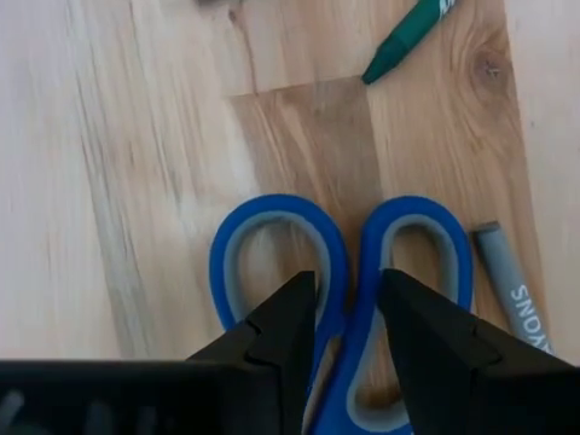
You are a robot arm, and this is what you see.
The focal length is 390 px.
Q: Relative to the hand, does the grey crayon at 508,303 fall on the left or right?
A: Right, I think.
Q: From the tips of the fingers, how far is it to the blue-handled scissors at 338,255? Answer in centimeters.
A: I'd put it at 1.1 cm.
